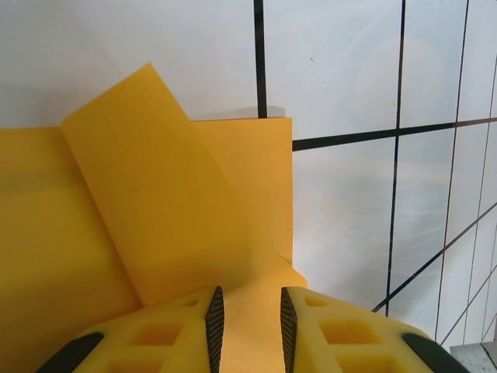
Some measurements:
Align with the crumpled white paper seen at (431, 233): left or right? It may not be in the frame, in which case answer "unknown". unknown
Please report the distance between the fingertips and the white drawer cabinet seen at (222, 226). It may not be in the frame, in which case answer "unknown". unknown
